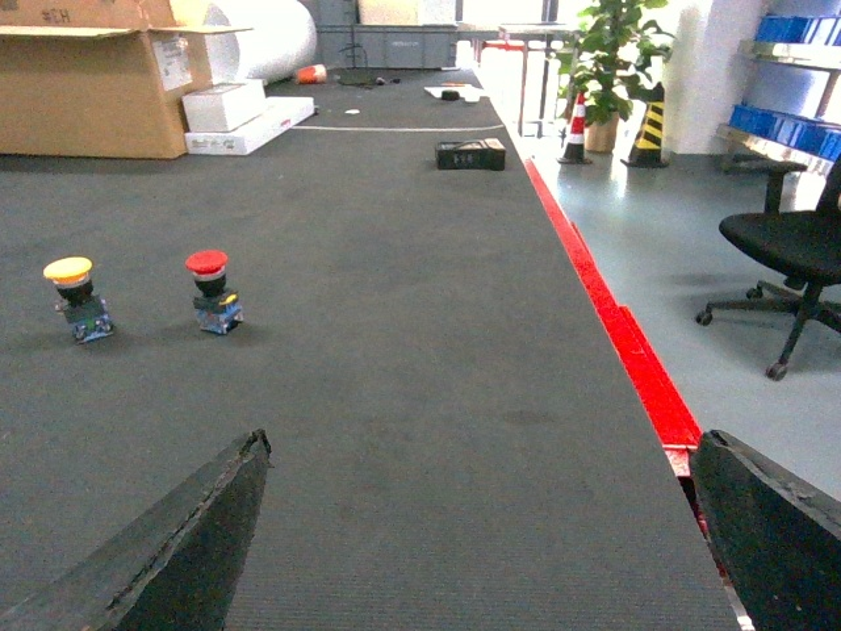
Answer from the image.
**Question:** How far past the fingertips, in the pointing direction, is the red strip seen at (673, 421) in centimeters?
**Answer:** About 26.8cm, forward only.

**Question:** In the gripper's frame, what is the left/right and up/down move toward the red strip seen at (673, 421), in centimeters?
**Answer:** It's 19.1cm right and 21.8cm down.

